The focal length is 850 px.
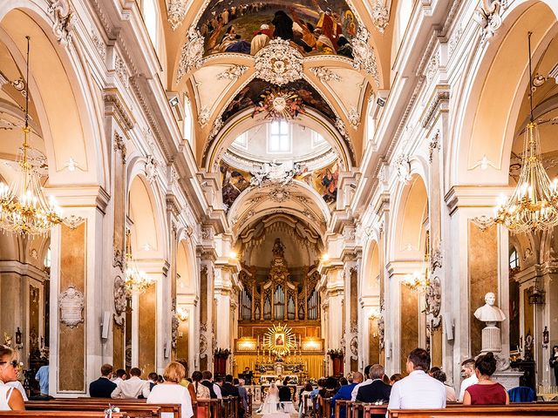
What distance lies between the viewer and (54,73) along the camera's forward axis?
11.4 metres

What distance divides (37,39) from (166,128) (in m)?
7.79

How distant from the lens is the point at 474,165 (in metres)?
12.1

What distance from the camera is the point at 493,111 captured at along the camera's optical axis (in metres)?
11.7

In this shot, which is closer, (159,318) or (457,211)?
(457,211)

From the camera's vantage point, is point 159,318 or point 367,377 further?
point 159,318

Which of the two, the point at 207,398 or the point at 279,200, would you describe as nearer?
the point at 207,398

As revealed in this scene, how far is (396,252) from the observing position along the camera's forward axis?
1889 centimetres

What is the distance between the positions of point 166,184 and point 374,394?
33.9 feet

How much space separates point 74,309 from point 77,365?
0.78 meters

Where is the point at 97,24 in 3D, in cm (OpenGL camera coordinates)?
(-269, 273, -1252)

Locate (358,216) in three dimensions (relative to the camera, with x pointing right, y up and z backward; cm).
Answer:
(254, -24, -2691)

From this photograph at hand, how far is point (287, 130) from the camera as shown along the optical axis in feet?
117

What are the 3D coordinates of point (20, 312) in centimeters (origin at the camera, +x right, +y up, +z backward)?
(-697, -278, -2281)

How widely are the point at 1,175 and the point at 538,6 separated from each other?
14.8 metres

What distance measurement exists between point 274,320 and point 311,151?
15.1 meters

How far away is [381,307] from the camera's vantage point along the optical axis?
20.5 meters

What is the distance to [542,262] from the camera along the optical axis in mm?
20766

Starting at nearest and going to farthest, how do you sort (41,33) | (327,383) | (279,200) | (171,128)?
(41,33) → (171,128) → (327,383) → (279,200)

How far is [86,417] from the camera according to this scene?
6.50 metres

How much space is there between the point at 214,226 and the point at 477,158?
17644 millimetres

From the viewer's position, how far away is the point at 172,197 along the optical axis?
1975 centimetres

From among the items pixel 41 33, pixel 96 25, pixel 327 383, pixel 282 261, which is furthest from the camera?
pixel 282 261
